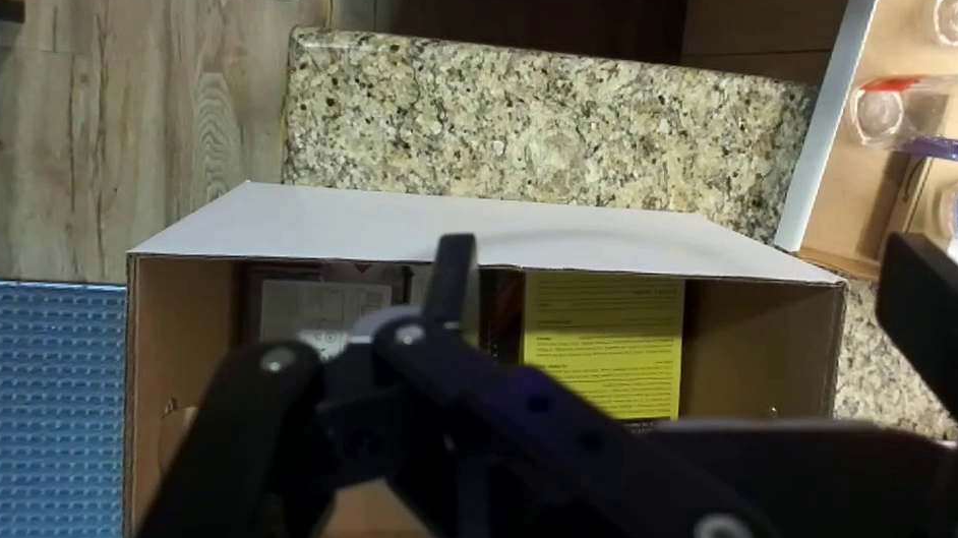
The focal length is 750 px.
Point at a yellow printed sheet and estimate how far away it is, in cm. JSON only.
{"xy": [607, 343], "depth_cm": 64.7}
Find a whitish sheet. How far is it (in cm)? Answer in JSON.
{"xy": [316, 312], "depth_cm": 60.6}
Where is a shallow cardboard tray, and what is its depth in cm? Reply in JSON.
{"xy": [835, 88], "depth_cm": 66.7}
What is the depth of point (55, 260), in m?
1.378
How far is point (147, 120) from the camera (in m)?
1.379
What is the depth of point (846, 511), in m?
0.083
